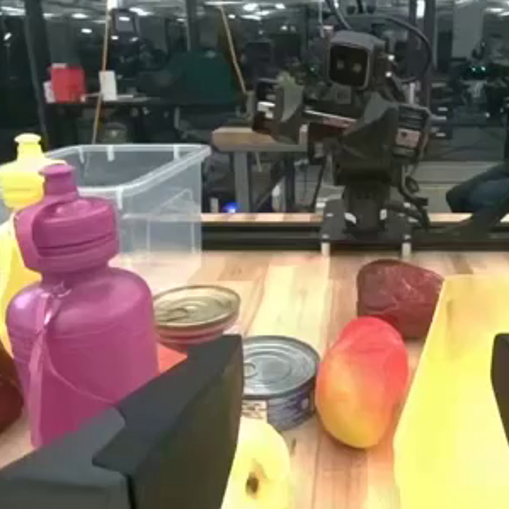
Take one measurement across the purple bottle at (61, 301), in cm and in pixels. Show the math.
True size: about 6.4 cm
Edges: (7, 314), (145, 283)
Size in the image = sqrt((145 - 7)^2 + (314 - 283)^2) = 141 px
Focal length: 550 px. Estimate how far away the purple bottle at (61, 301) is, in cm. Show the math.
Distance from the camera = focal length * true size / size in the image = 550 * 6.4 / 141 = 25.0 cm
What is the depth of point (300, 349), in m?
0.43
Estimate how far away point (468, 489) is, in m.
0.33
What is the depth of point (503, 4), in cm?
408.8
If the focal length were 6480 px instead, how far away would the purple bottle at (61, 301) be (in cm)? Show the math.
Distance from the camera = focal length * true size / size in the image = 6480 * 6.4 / 141 = 294.1 cm
